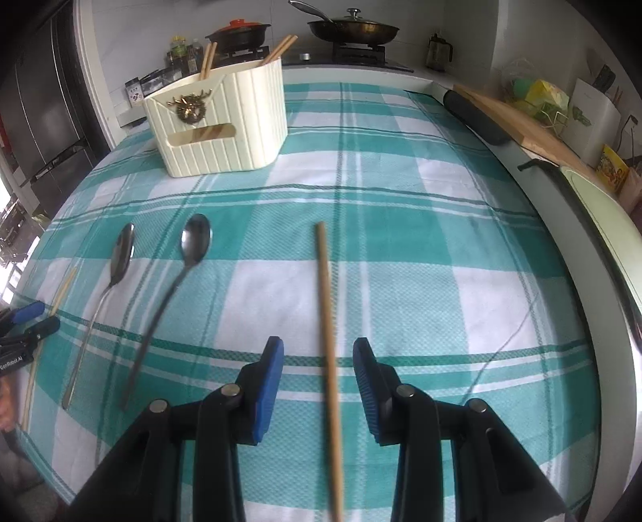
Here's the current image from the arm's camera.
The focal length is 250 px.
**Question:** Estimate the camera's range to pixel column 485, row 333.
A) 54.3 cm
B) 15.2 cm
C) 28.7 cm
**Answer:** B

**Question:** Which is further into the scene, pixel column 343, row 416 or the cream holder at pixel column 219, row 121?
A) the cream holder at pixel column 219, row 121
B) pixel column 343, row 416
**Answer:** A

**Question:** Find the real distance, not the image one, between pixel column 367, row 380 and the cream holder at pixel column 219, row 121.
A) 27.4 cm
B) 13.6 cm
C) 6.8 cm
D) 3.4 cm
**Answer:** A

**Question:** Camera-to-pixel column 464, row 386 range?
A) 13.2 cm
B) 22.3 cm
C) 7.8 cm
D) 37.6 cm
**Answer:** A

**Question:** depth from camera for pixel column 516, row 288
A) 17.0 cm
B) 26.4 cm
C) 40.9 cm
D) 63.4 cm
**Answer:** A

